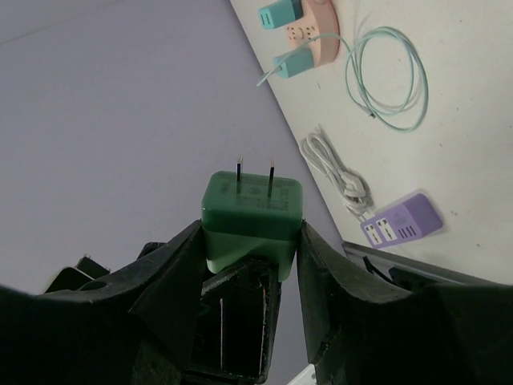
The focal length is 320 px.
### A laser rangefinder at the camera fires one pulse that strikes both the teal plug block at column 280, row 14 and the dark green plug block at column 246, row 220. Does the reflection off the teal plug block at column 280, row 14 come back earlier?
no

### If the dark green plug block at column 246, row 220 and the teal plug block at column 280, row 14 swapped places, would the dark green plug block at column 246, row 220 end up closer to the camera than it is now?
no

